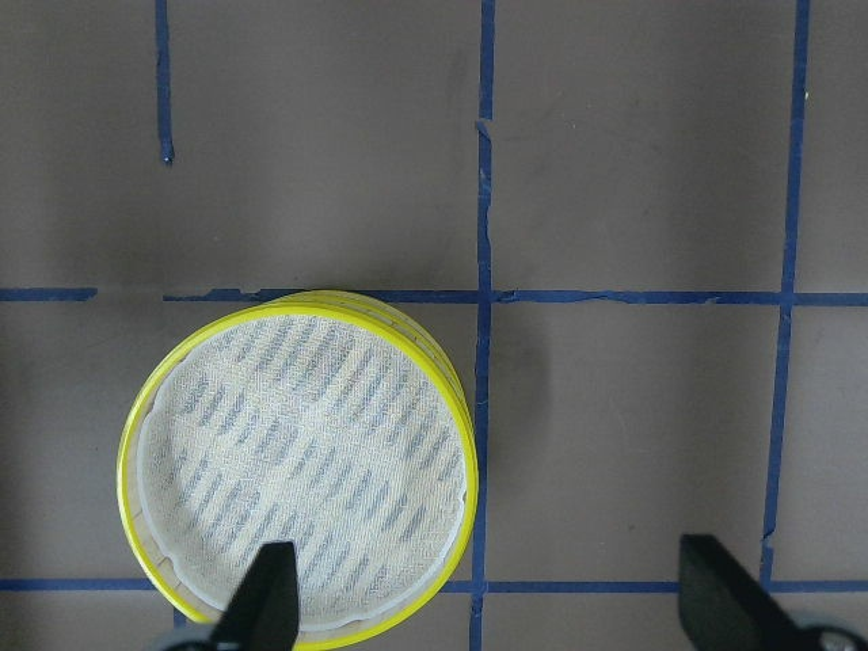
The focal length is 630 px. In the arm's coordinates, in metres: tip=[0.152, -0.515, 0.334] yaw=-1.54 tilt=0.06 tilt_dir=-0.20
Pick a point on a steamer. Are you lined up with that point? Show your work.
Steamer: at (299, 476)
Spot straight below the gripper: (455, 407)
Offset right in the picture ≈ -0.104 m
Offset up in the picture ≈ -0.052 m
Picture right, in the arm's axes = (cos(yaw), sin(yaw)) = (cos(-1.54), sin(-1.54)) = (0.031, -1.000)
Picture up, in the arm's axes = (-sin(yaw), cos(yaw)) = (1.000, 0.031)
Move = offset right * picture right + offset up * picture up = -0.104 * (0.031, -1.000) + (-0.052) * (1.000, 0.031) = (-0.055, 0.102) m
New position = tip + move = (0.152, -0.515) + (-0.055, 0.102) = (0.097, -0.413) m
Distance to move = sqrt((-0.055)^2 + 0.102^2) = 0.116 m
Lined up (within 0.02 m)? 0.116 >= 0.02, so no
